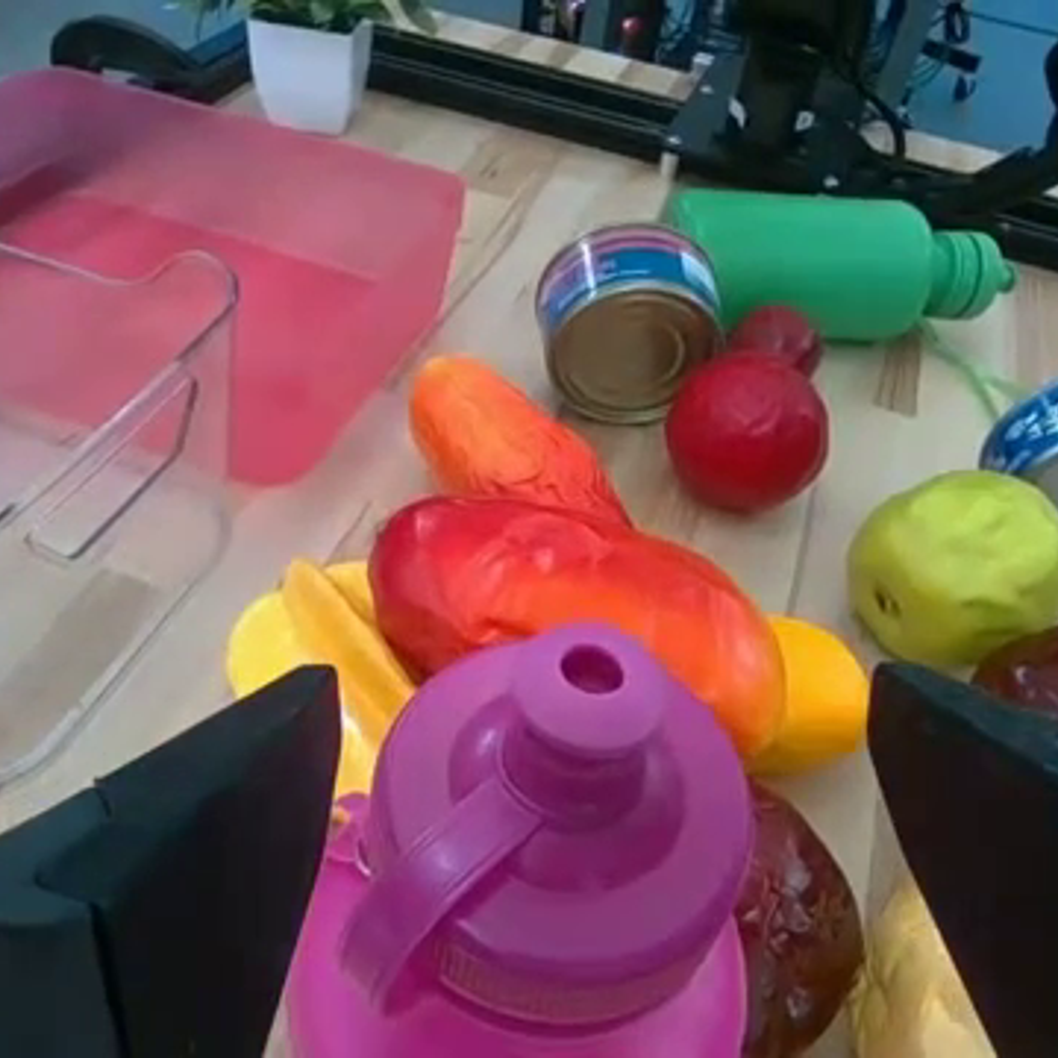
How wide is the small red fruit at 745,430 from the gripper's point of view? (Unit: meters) 0.065m
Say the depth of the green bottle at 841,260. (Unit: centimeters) 47.6cm
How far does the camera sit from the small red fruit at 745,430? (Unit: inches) 15.0in
